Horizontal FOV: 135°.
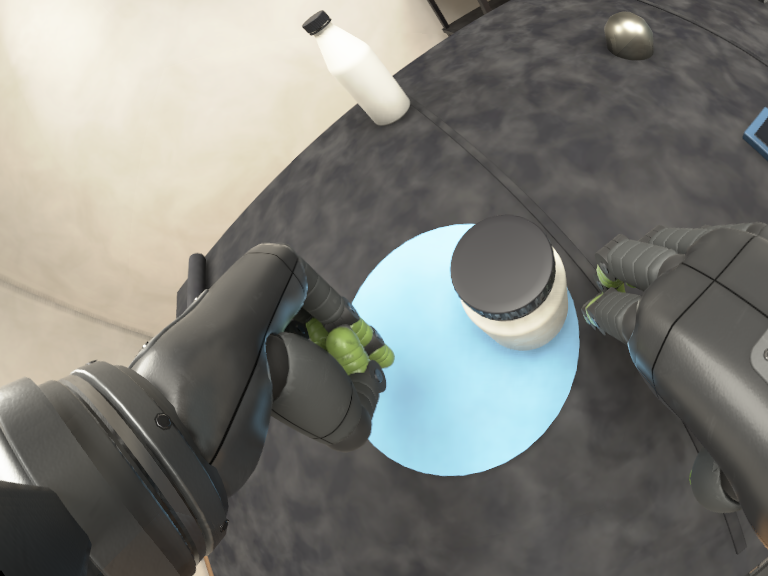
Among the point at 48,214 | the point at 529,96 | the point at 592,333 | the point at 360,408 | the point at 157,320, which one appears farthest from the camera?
the point at 157,320

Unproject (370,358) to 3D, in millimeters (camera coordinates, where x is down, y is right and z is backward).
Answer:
(40, -8, -183)

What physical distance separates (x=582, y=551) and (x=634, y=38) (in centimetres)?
49.1

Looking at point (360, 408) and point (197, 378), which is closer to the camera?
point (197, 378)

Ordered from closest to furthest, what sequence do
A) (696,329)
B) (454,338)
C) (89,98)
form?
(696,329) → (454,338) → (89,98)

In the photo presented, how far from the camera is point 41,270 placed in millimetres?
1229

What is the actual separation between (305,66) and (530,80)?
128.3 cm

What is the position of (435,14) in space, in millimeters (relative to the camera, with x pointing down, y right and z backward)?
(-1317, 248, -1164)

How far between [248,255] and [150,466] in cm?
9.1

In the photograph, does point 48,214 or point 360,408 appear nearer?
point 360,408

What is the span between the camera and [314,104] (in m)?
1.370

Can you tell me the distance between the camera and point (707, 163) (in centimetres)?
17.1

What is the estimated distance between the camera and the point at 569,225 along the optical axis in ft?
0.777

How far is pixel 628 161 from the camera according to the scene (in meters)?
0.219

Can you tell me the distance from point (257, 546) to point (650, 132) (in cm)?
62.4

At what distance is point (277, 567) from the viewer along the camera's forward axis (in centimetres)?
26.5

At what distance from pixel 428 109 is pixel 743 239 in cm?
39.7

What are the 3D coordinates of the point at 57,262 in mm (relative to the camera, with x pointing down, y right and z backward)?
(-156, -2001, -1270)

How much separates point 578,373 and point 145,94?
1675 millimetres

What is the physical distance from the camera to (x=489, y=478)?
0.205m

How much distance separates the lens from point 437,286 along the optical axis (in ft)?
0.932

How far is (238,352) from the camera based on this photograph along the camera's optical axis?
0.079 metres

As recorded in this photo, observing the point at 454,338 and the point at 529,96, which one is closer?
the point at 454,338
